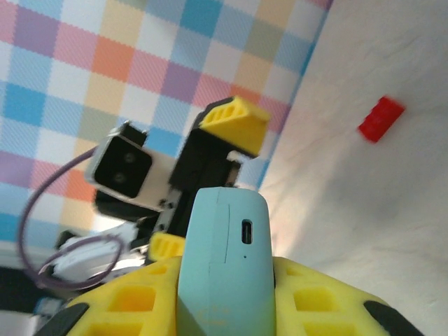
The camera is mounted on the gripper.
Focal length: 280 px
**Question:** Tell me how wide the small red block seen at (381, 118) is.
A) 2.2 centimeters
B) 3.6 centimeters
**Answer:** B)

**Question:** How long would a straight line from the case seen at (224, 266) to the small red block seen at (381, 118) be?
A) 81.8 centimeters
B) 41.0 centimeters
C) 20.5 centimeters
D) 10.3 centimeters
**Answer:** B)

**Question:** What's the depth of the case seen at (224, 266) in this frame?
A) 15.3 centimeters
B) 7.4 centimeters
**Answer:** B)

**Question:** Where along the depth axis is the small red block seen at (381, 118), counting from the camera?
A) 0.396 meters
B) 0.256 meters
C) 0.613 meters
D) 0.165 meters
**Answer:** A)

